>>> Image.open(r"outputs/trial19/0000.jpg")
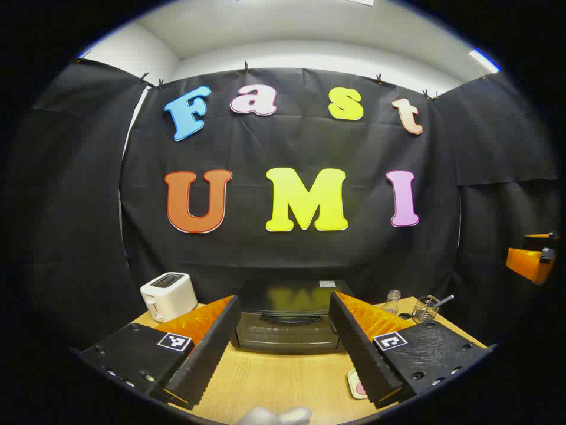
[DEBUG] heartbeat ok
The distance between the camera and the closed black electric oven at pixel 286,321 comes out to 34.4 cm.
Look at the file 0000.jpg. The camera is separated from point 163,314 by 43.6 cm.
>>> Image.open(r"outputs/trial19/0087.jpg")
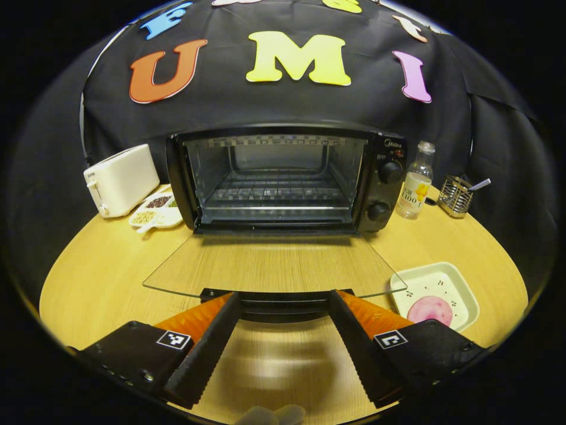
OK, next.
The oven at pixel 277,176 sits 41.9 cm from the camera.
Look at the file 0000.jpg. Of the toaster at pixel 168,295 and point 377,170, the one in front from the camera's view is the toaster at pixel 168,295.
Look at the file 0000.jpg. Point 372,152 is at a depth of 77.2 cm.
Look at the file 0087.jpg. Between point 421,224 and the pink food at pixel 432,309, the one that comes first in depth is the pink food at pixel 432,309.
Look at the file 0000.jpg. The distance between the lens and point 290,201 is 76.4 cm.
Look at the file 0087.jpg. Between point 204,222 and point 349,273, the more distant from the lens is point 204,222.
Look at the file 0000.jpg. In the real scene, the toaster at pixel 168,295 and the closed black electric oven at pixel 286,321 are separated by 40.5 cm, point to point.
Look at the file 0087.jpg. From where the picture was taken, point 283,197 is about 33.6 cm away.
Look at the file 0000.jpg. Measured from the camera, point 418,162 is 73.5 cm away.
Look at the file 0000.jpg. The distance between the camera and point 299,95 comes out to 79.8 cm.
